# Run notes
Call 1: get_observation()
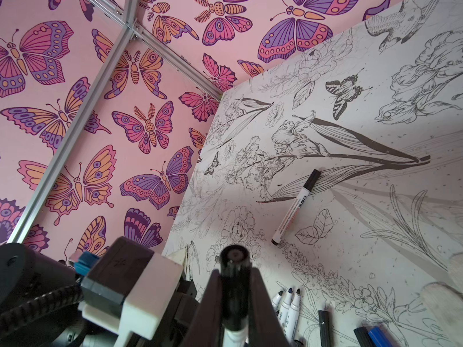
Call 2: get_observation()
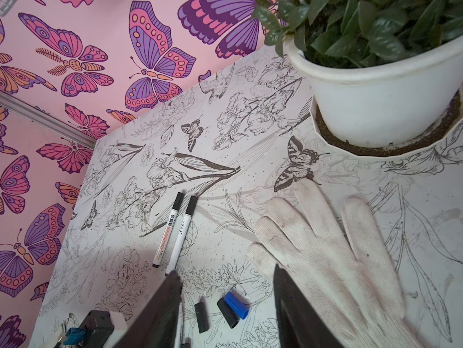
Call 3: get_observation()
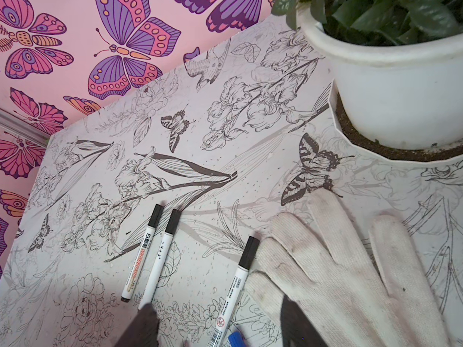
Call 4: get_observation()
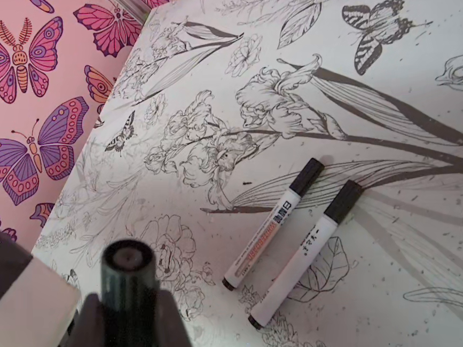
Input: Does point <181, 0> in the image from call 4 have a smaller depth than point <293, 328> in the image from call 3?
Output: Nope
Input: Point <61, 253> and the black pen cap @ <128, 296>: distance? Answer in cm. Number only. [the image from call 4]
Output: 59
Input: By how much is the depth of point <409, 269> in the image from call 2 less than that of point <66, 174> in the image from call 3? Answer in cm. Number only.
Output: 40
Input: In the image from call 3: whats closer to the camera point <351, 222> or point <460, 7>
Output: point <460, 7>
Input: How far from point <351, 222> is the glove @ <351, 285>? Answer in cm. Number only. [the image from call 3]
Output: 6
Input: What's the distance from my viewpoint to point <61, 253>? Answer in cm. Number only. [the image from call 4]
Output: 59
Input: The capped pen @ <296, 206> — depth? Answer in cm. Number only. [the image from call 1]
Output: 33
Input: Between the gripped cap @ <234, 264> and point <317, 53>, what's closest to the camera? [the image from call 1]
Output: gripped cap @ <234, 264>
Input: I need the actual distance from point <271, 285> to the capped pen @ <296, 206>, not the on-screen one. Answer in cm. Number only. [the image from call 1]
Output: 13
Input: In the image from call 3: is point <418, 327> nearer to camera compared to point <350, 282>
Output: Yep
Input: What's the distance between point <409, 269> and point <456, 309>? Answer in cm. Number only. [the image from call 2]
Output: 4
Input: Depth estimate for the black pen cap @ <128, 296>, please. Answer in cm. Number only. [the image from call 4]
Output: 8
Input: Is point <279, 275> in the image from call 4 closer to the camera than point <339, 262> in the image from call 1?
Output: Nope
